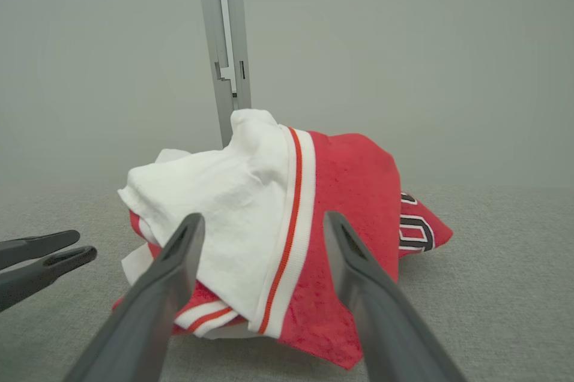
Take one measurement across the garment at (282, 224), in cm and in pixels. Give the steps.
Actual size ~ 12.4 cm
Edge pixels: (258, 336), (303, 131)
Size in pixels = sqrt((303 - 258)**2 + (336 - 131)**2) = 210 px
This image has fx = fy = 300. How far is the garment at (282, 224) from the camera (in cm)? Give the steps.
Depth = focal length * actual size / size in pixels = 300 * 12.4 / 210 = 17.7 cm
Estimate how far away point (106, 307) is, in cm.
23.1
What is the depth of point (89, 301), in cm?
23.8
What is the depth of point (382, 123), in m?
0.61
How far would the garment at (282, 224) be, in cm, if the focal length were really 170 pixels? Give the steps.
Depth = focal length * actual size / size in pixels = 170 * 12.4 / 210 = 10.0 cm
